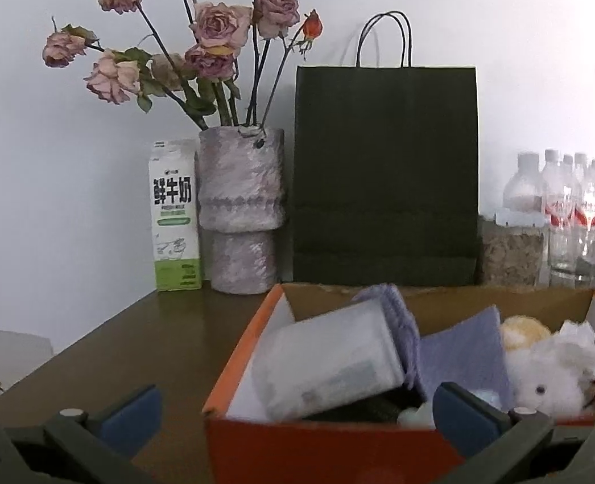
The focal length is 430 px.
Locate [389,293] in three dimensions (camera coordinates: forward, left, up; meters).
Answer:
(0.262, -0.058, -0.032)

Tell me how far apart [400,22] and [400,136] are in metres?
0.208

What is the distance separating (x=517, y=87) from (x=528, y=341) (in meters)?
0.505

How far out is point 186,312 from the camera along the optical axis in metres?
0.544

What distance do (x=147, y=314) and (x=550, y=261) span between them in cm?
57.8

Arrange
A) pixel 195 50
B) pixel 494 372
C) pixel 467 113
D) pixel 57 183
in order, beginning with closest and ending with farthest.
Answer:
pixel 494 372 < pixel 195 50 < pixel 467 113 < pixel 57 183

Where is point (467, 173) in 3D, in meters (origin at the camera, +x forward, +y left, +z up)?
(0.533, -0.227, 0.095)

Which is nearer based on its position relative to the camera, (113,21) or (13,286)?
(113,21)

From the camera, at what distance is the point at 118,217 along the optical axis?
2.461 ft

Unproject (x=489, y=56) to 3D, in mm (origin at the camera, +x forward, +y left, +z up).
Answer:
(609, -316, 316)

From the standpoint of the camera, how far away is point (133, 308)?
56.1cm

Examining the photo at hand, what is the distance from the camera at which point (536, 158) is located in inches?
24.28

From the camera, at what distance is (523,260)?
54.9 cm

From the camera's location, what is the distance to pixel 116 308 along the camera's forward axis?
2.561 ft

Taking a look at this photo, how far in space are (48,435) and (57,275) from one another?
0.847m

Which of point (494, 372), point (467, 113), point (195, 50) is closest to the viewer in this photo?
point (494, 372)

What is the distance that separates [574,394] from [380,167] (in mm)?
395

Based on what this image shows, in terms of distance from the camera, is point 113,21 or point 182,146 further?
point 113,21

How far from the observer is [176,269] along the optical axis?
0.640m

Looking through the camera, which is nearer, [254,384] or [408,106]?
[254,384]

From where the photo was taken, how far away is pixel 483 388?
0.253m

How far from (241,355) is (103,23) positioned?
2.489ft

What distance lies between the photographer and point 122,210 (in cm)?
74.6
